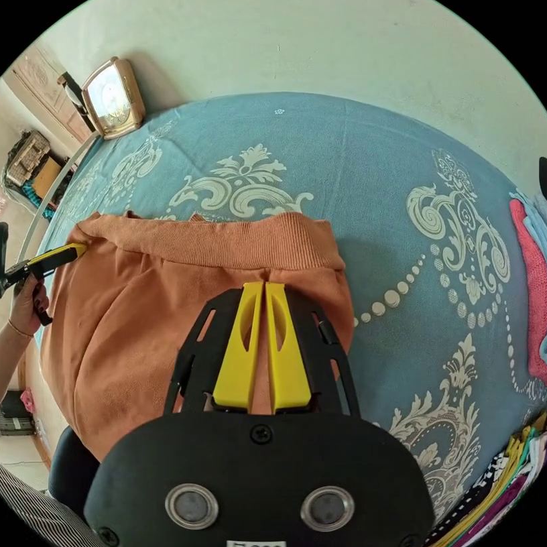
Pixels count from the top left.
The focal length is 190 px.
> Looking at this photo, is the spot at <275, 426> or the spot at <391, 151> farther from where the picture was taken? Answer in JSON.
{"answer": "spot at <391, 151>"}
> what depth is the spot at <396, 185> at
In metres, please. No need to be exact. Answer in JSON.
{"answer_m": 0.29}
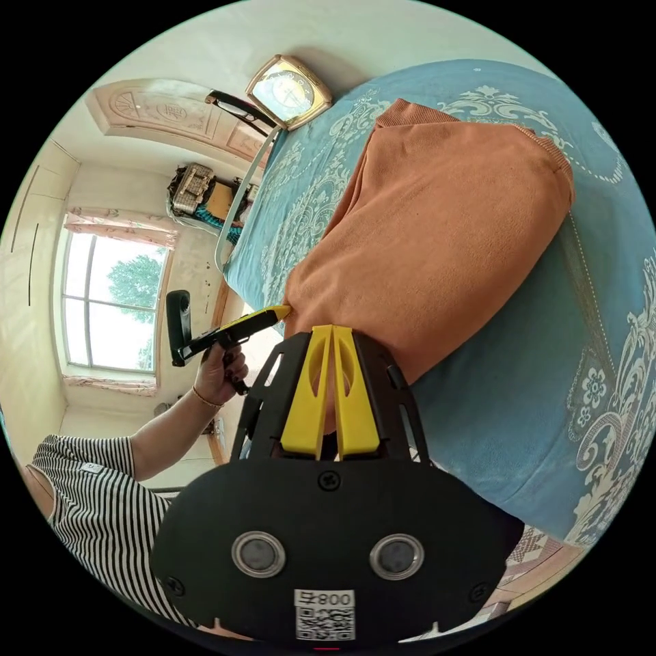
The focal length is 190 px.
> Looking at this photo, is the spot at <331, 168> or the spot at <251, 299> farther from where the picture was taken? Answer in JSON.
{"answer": "spot at <251, 299>"}
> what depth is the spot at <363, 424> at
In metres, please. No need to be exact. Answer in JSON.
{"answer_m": 0.07}
